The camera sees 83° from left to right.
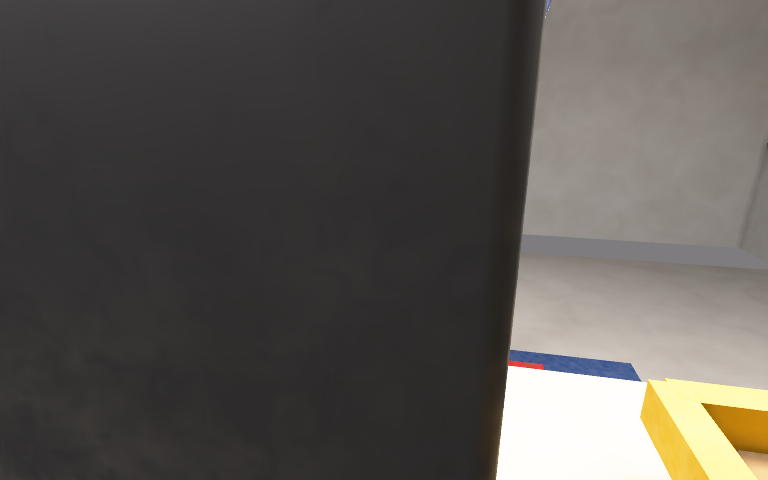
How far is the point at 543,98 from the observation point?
4.56 meters

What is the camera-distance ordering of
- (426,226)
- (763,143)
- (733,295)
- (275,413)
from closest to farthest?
1. (426,226)
2. (275,413)
3. (733,295)
4. (763,143)

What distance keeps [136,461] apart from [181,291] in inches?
4.59

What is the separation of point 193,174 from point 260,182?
0.03m

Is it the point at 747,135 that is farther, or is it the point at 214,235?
the point at 747,135

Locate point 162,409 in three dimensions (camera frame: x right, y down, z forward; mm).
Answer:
(-116, 88, 225)

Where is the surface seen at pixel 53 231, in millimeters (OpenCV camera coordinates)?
(-158, -4, 206)

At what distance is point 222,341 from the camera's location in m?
0.20

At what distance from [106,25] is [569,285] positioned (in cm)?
381.8

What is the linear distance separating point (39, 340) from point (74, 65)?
14.6 centimetres

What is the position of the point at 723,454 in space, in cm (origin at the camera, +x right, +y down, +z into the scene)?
(46.6, 29.4, 59.2)

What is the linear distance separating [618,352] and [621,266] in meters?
1.68

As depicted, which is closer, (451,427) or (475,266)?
(475,266)

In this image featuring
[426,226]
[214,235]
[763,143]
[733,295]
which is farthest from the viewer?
[763,143]

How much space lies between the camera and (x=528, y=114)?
0.15 meters

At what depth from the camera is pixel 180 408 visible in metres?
0.22

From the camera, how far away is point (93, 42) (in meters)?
0.17

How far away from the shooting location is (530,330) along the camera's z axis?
9.372ft

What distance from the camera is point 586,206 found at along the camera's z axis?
4.78 m

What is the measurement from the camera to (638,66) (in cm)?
429.6

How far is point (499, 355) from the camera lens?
0.593ft

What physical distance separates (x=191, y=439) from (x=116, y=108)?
16.7 centimetres

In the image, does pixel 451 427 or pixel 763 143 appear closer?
pixel 451 427
